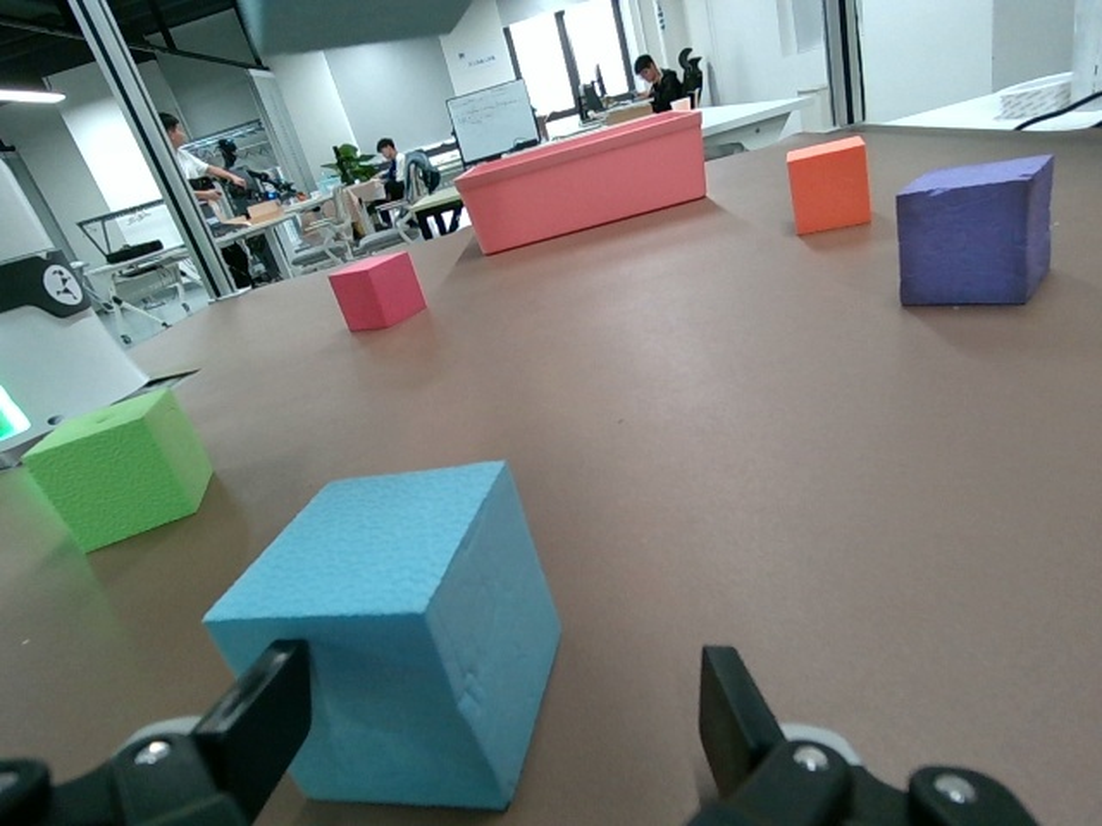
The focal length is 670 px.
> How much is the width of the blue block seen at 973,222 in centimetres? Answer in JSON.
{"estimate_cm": 7.3}
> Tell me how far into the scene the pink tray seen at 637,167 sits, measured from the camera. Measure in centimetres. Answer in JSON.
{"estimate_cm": 85.5}
